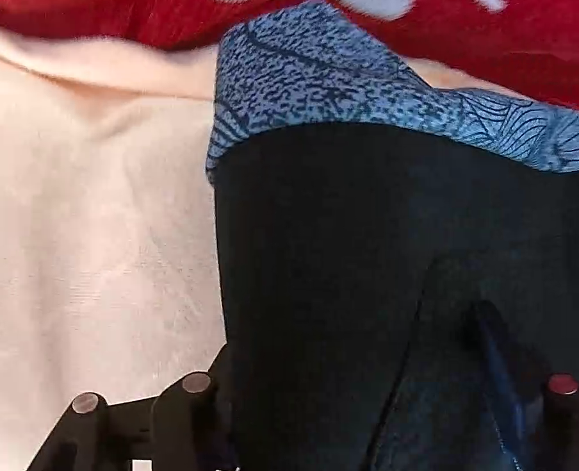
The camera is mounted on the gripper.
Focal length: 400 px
Figure out whether the blue-grey patterned waistband at (441, 113) or the spot at pixel (346, 363) is nearer the camera. Answer in a sentence. Answer: It's the spot at pixel (346, 363).
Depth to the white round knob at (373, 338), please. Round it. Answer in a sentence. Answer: I can't find the white round knob in this picture.
Which is farther away in this picture, the spot at pixel (457, 409) or the spot at pixel (164, 4)? Answer in a sentence. Answer: The spot at pixel (164, 4) is further.
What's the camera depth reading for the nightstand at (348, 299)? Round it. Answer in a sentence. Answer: I can't tell, because I don't see any nightstand.
I'm trying to tell which is farther from the camera, the spot at pixel (91, 352) or the spot at pixel (376, 241). Answer in a sentence. Answer: The spot at pixel (91, 352), it's more distant.
